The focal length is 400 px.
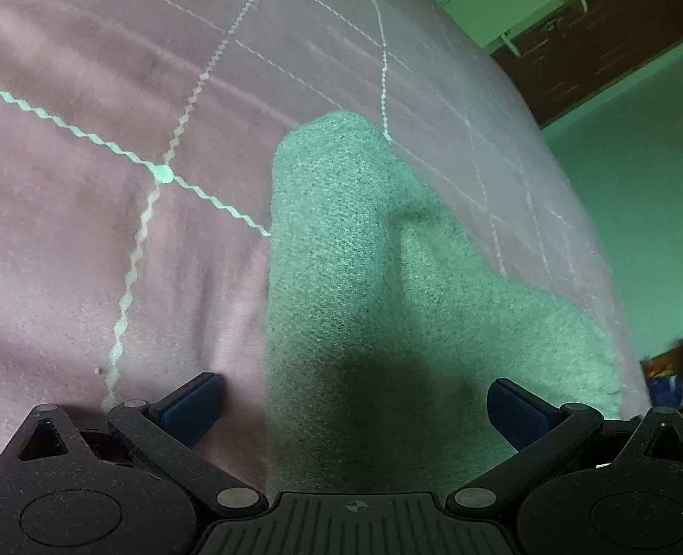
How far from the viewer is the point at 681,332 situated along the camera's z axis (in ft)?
5.663

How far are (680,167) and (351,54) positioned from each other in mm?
2699

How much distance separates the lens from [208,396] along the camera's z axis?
11.7cm

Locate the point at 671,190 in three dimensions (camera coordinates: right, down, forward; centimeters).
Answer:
(208.1, -56.5, 190.2)

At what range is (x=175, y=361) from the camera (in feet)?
0.405

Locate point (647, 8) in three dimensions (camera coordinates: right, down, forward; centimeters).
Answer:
(199.4, -180.6, 165.1)

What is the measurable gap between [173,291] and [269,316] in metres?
0.039

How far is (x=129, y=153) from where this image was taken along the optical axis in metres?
0.144

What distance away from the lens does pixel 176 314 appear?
131 millimetres

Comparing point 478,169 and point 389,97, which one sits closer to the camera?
point 389,97

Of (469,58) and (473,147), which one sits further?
(469,58)

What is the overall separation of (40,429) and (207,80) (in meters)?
0.189

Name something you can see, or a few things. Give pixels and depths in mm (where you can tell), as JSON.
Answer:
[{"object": "grey knit pants", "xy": [357, 256]}, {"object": "pale floor", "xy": [682, 180], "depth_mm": 1846}, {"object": "pink quilted bedspread", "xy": [86, 99], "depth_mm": 137}]

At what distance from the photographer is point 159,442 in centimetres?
7.6

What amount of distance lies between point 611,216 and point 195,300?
9.183 feet

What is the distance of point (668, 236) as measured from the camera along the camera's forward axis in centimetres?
188.5

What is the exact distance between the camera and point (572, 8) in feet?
5.814

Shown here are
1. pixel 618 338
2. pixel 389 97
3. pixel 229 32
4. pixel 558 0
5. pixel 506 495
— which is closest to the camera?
pixel 506 495
